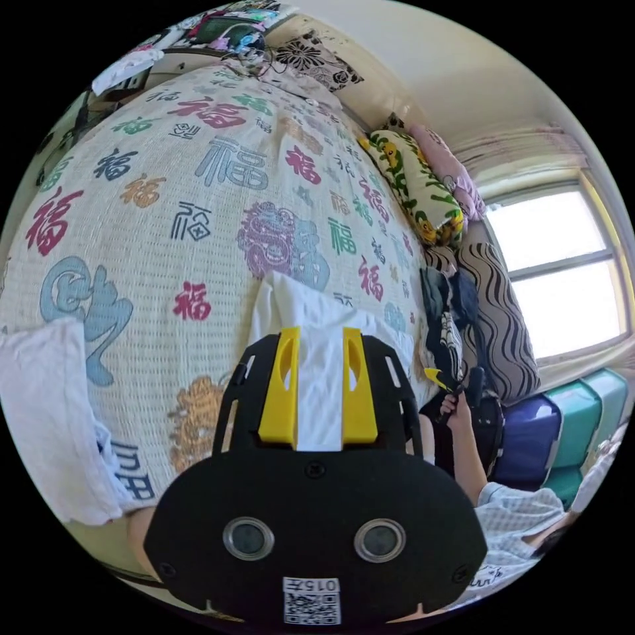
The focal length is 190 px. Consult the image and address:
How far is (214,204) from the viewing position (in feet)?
0.816

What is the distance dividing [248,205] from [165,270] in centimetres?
19.8

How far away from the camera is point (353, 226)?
539 millimetres

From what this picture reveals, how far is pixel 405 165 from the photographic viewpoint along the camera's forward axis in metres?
0.956

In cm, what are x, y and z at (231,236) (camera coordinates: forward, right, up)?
(26.6, -15.1, 14.4)

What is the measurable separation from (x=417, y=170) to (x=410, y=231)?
482 mm

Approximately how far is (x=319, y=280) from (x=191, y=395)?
0.316 metres

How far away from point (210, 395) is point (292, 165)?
0.570 meters

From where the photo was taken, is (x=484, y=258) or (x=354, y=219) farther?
(x=484, y=258)

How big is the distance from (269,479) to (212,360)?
8.84 inches

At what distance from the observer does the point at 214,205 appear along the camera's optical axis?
248 mm

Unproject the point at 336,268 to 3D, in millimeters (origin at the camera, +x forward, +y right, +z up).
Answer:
(444, 34, 136)

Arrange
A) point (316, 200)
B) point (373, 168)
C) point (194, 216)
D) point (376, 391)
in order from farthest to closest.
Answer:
point (373, 168), point (316, 200), point (194, 216), point (376, 391)

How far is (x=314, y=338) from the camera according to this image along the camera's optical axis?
322mm

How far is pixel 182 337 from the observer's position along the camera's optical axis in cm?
19.9

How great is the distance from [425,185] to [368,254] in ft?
3.244

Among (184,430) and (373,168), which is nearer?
(184,430)

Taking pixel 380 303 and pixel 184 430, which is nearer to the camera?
pixel 184 430

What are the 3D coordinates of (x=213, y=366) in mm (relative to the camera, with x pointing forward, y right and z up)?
(222, -147, -58)

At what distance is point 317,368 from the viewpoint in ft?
1.053

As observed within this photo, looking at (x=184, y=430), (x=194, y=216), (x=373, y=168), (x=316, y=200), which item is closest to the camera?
(x=184, y=430)

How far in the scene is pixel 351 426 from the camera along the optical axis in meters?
0.064

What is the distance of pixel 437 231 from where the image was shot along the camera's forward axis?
1184 millimetres
